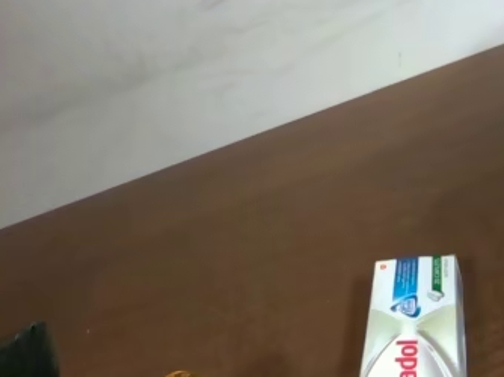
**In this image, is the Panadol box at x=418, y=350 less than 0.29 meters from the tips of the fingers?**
yes

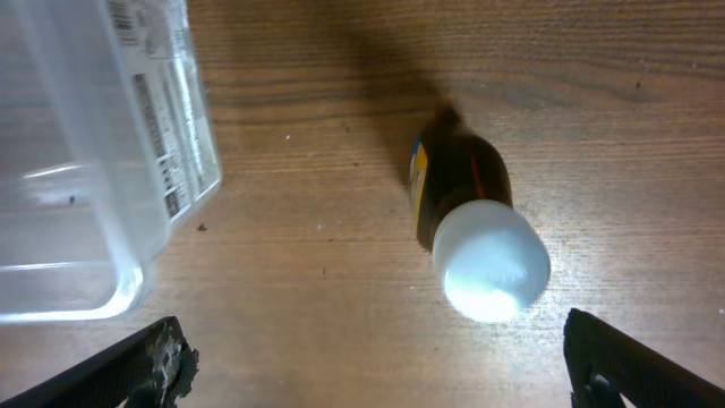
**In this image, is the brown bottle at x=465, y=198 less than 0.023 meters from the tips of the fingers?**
no

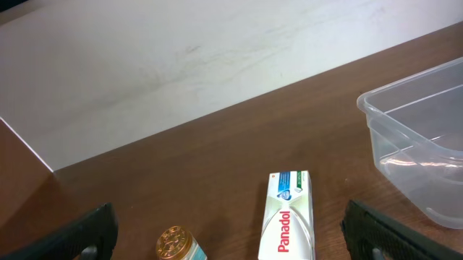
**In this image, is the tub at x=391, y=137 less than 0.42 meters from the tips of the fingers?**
yes

